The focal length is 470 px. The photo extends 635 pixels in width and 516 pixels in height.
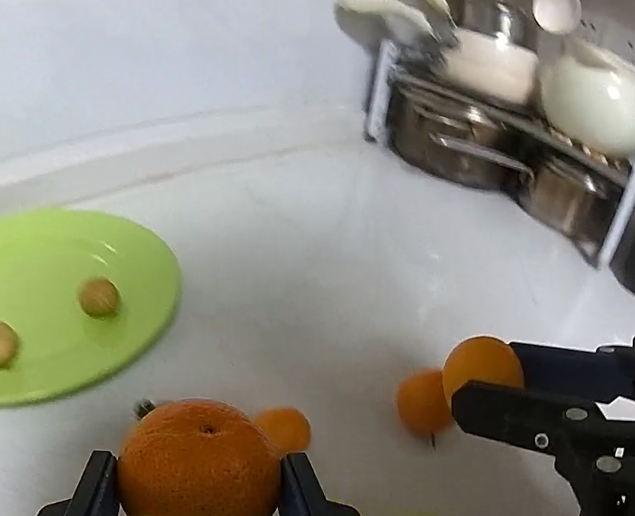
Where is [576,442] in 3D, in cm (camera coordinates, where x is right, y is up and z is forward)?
(7.5, -4.5, 11.1)

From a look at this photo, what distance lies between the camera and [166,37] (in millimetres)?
436

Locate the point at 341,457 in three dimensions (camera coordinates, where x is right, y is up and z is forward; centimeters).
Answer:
(1.7, -10.8, 24.5)

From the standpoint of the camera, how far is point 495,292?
43.2 cm

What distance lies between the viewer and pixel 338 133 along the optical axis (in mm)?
687

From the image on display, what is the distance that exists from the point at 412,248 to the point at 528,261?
15.4 cm

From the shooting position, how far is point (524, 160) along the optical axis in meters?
0.630

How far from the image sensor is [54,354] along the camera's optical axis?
0.833ft

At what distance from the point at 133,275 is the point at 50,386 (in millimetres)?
120

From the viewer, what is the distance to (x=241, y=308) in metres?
0.335

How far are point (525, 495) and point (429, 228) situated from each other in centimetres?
31.7

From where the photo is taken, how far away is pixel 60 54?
362 mm

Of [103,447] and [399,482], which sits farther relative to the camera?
[399,482]

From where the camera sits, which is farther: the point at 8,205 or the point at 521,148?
the point at 521,148

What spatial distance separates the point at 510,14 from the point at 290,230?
18.08 inches

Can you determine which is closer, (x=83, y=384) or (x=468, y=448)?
(x=83, y=384)

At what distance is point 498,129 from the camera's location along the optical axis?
0.604m

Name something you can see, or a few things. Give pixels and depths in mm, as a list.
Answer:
- green plate (35, 306): 287 mm
- rough-skinned orange (199, 474): 92 mm
